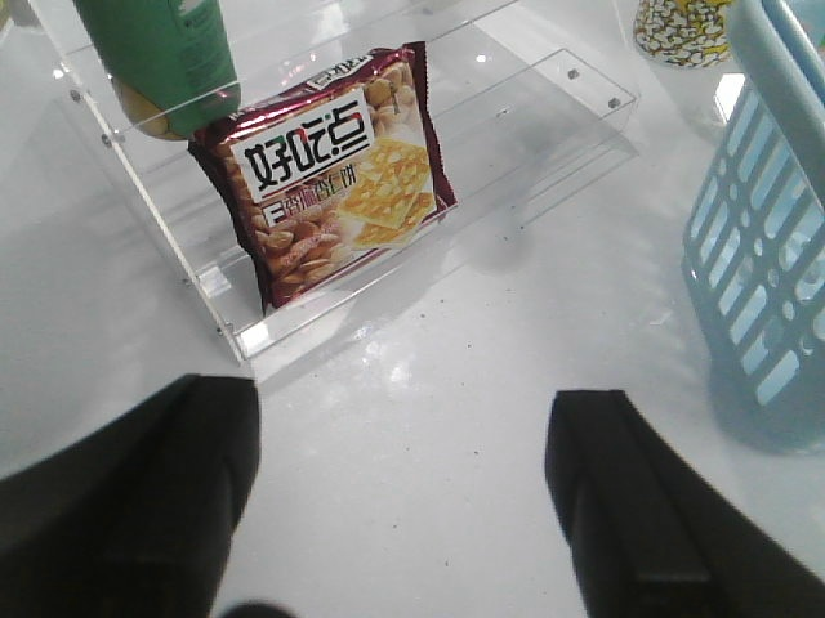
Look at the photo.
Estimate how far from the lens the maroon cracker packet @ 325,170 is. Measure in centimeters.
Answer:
35.1 cm
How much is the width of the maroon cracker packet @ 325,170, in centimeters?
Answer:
13.4 cm
